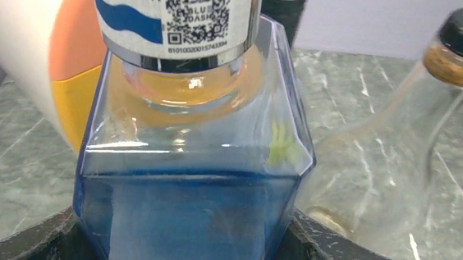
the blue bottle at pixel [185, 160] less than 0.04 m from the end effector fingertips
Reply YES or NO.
NO
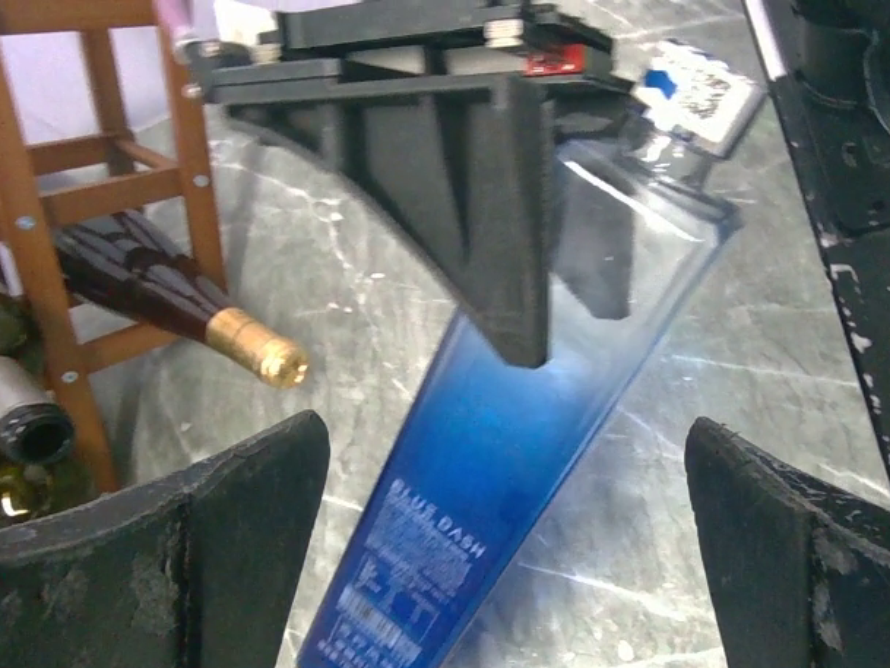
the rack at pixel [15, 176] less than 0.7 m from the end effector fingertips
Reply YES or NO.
YES
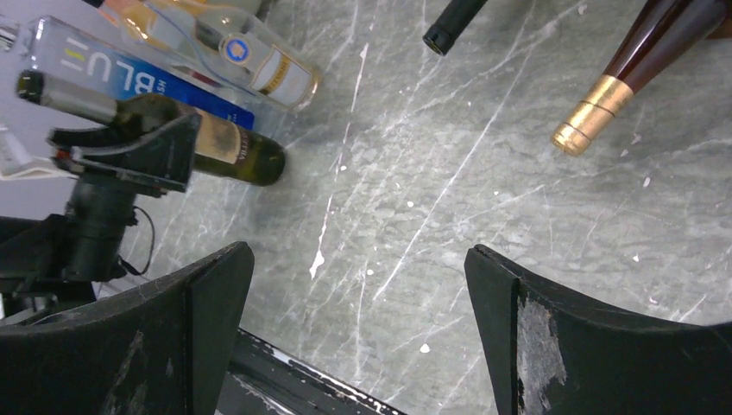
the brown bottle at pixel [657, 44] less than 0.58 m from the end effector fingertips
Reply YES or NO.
YES
